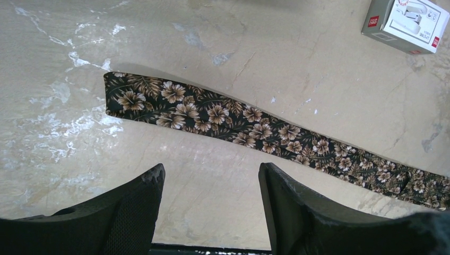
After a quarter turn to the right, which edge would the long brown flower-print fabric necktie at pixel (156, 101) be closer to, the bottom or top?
top

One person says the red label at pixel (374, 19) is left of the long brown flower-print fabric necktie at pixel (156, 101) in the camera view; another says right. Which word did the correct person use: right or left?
right

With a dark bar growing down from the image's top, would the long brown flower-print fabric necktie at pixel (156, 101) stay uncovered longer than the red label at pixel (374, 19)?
yes

